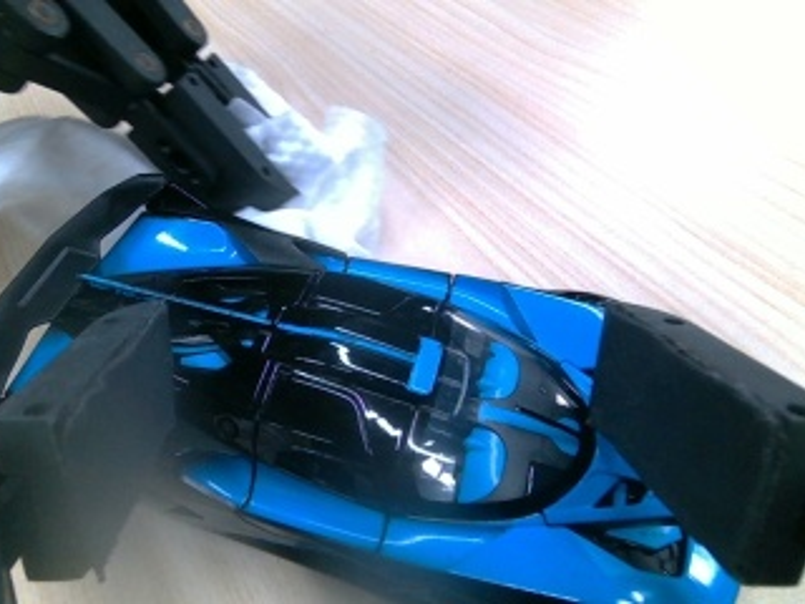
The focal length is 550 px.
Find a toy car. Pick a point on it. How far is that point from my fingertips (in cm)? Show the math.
Where the fingertips would meet: pixel (377, 333), depth ~ 11.2 cm
Toy car: pixel (383, 441), depth ~ 9.7 cm
Forward = object depth - fingertip depth = 9.7 - 11.2 = -1.5 cm
Right of the fingertips ~ 0.0 cm
Down from the fingertips ~ 1.8 cm
Distance = sqrt(forward**2 + right**2 + down**2) = sqrt((-1.5)**2 + 0.0**2 + 1.8**2) = 2.3 cm
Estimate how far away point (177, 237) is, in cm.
12.8
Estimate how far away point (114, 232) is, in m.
0.13
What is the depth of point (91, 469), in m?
0.06
